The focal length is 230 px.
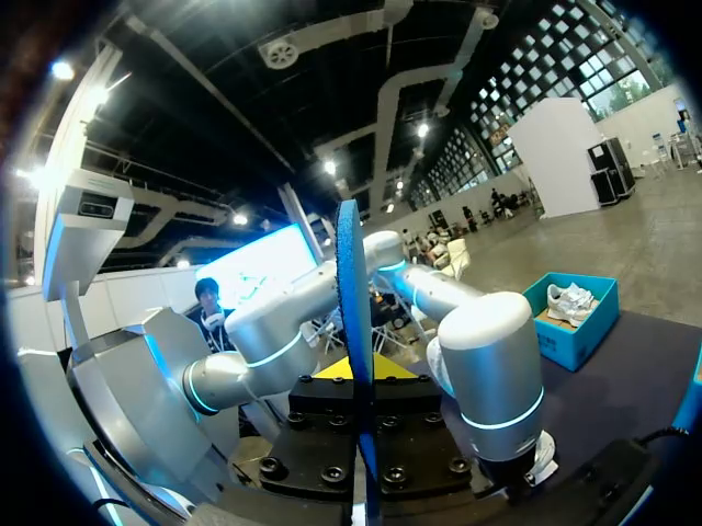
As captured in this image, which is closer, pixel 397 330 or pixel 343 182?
pixel 397 330

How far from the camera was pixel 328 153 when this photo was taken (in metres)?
5.74

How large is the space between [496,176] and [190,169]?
862.1 cm

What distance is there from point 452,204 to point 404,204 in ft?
5.21

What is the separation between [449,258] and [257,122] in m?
4.81

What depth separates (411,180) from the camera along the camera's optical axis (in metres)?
7.26

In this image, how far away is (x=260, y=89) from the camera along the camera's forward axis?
322.2 cm

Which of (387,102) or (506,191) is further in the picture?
(506,191)

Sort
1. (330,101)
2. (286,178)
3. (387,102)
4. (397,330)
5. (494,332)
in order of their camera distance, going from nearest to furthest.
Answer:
(494,332) < (397,330) < (330,101) < (387,102) < (286,178)

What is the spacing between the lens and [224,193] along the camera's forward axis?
507.3 cm

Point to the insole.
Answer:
(348, 285)

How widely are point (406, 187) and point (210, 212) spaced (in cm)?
603.3

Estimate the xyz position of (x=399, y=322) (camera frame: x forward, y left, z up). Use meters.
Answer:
(3.718, -0.550, -0.881)

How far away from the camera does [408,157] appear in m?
7.01

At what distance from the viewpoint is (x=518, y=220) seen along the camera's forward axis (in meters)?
5.85

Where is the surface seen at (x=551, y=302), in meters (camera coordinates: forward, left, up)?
(0.660, -0.697, -0.127)

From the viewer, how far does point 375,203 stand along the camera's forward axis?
7200 mm

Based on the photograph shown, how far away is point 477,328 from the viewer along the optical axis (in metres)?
0.17
